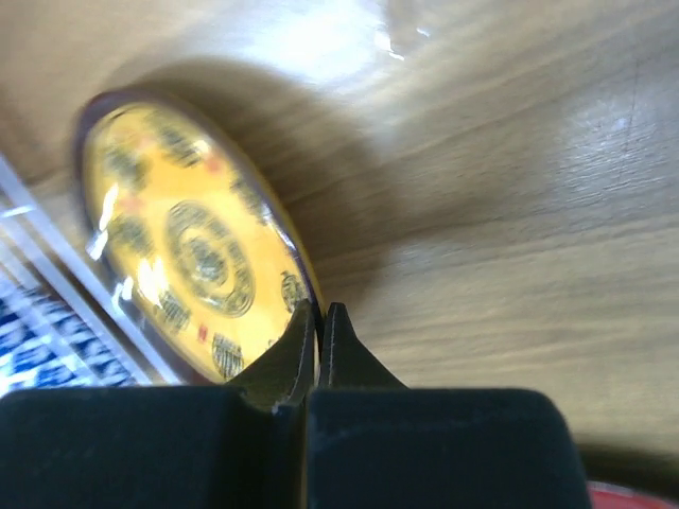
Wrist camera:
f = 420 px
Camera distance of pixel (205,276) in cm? 19 cm
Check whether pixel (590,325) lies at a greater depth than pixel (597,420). No
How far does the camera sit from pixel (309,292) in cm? 15 cm
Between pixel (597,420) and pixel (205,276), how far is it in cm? 18 cm
